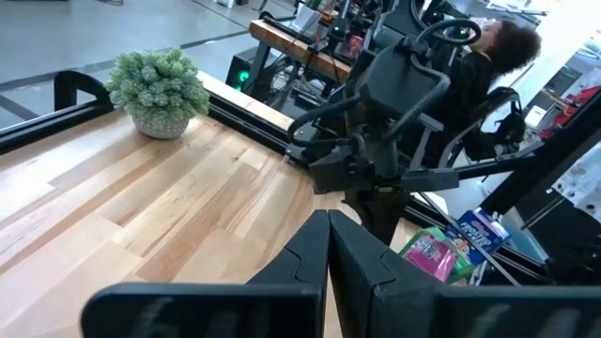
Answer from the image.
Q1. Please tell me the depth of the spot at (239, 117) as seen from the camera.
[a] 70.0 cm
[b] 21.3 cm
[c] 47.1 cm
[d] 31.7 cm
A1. [a]

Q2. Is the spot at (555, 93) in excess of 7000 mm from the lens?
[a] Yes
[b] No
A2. [b]

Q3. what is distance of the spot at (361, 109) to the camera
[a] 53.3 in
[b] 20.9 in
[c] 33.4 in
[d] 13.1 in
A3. [d]

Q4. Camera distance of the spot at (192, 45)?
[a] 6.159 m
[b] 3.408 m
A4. [b]

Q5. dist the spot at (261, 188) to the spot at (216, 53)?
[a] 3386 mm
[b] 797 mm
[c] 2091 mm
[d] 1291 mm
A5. [a]

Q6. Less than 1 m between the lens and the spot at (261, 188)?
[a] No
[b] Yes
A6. [b]

